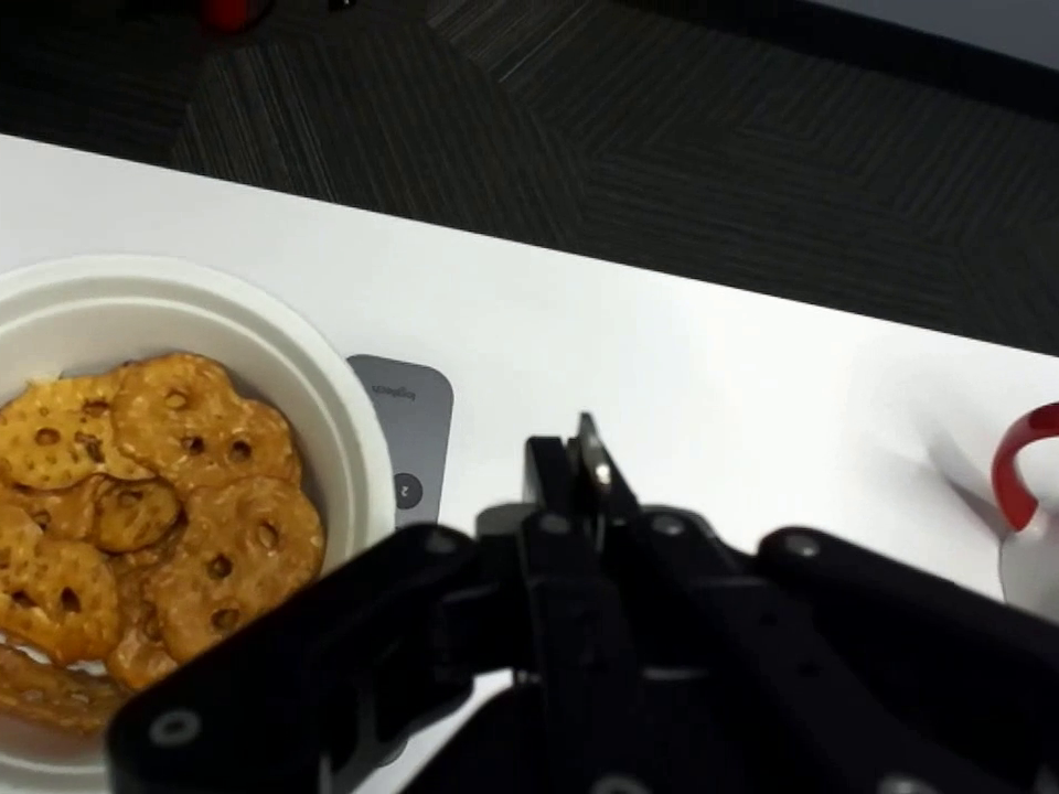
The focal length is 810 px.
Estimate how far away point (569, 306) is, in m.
0.33
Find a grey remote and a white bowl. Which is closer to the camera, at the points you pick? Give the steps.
Grey remote: at (409, 389), depth ≈ 30.1 cm
White bowl: at (71, 315), depth ≈ 24.6 cm
Depths: 24.6 < 30.1
Answer: white bowl
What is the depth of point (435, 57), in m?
1.34
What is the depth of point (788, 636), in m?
0.09
